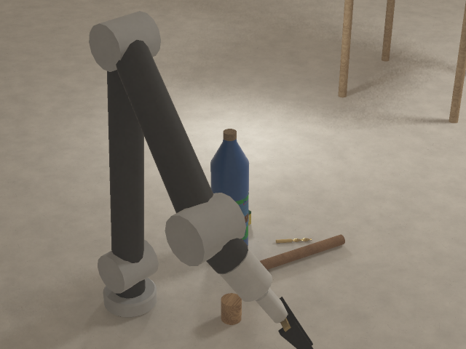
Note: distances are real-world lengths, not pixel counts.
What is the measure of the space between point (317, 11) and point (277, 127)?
45.27 inches

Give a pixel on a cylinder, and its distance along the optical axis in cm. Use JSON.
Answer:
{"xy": [231, 309], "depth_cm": 175.0}

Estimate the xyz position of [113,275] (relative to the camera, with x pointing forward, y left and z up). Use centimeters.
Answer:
(175.5, 25.0, -21.2)

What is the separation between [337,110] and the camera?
8.886 ft

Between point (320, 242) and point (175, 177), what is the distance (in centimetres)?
72.9

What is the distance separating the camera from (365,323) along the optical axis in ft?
5.82

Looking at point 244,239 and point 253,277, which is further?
point 244,239

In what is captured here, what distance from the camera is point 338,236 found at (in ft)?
6.62

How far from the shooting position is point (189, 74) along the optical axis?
2.97 m

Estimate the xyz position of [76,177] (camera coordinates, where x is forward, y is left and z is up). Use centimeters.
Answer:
(232.2, 43.3, -0.7)

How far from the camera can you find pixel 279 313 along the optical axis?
1387 mm

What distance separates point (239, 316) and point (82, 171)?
784 mm

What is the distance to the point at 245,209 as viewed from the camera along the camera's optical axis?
6.357 ft

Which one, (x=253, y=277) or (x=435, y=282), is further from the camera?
(x=435, y=282)

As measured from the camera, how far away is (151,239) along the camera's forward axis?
80.77 inches

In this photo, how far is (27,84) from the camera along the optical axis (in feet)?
9.46

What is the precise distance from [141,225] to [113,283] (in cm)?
14.9
